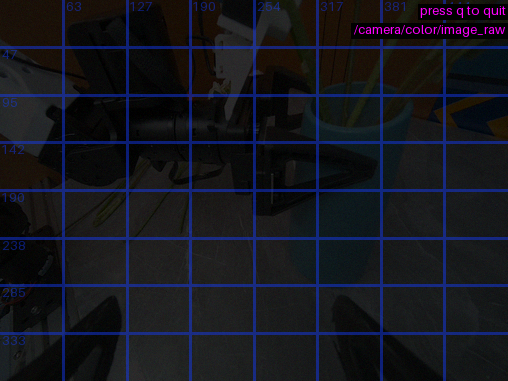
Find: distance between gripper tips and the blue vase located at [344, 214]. Approx. 141mm.
